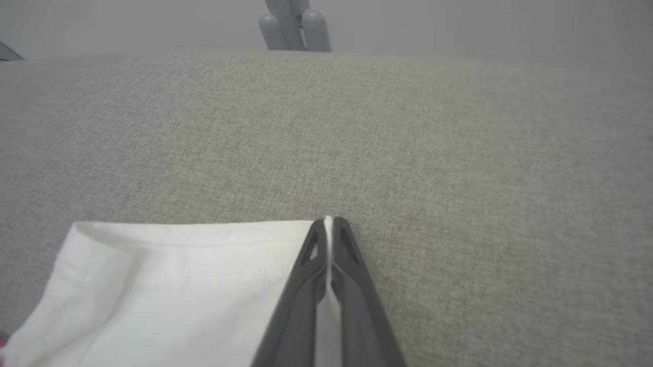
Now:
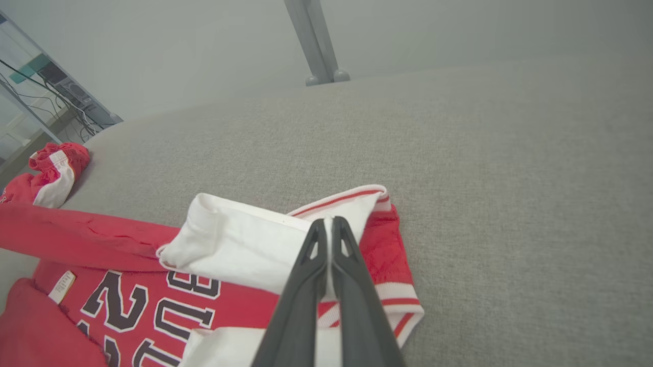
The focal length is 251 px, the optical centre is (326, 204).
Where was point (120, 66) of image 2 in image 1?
out of view
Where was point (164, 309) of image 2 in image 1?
out of view
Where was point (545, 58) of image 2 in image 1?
out of view
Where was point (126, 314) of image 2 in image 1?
out of view
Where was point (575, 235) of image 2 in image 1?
out of view
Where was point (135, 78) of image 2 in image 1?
out of view
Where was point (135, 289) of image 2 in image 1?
out of view
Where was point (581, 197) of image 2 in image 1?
out of view
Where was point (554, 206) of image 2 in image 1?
out of view
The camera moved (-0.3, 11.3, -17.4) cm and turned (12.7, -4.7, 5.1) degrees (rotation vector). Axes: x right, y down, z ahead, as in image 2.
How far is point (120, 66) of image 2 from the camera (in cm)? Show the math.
Same point in image 1: out of view, so can't triangulate
Estimated depth ~ 77.4 cm
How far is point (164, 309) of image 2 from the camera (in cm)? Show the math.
Same point in image 1: out of view, so can't triangulate
Estimated depth ~ 19.1 cm
